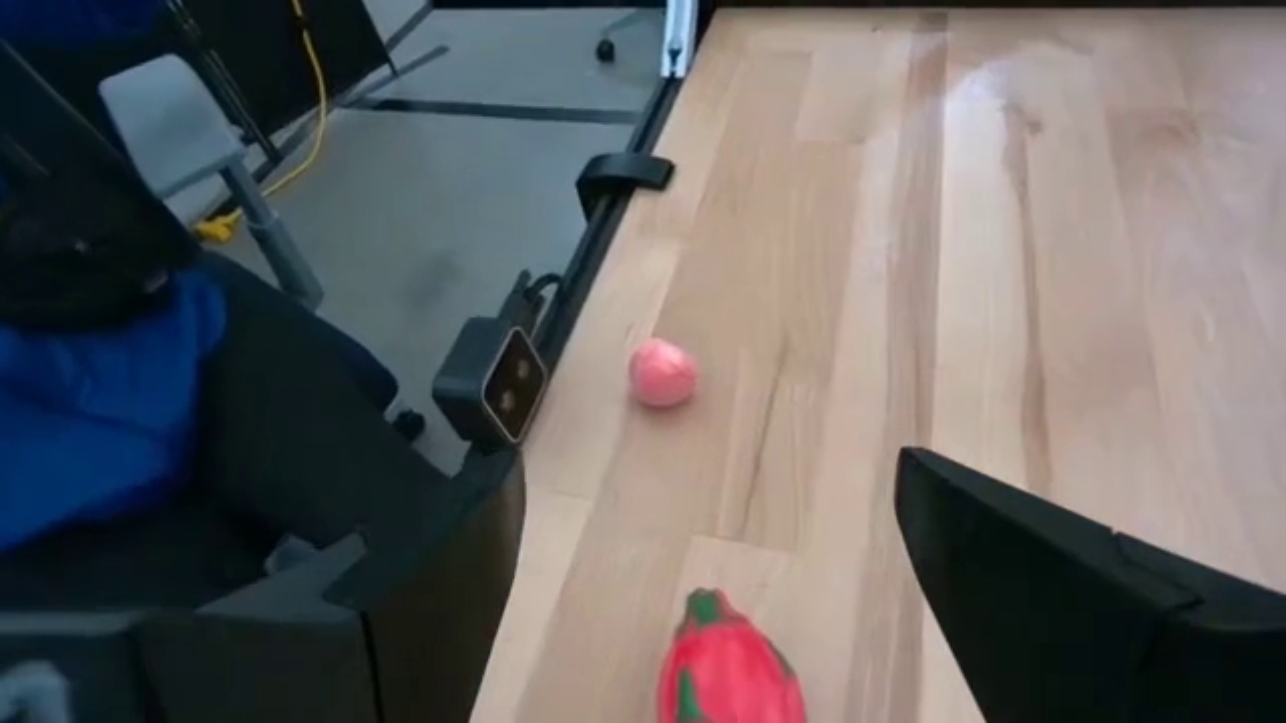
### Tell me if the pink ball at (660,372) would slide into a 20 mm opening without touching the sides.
no

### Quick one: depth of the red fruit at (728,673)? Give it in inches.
7.9 in

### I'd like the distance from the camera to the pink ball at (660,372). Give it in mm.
301 mm

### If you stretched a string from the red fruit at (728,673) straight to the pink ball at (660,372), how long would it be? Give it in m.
0.137 m

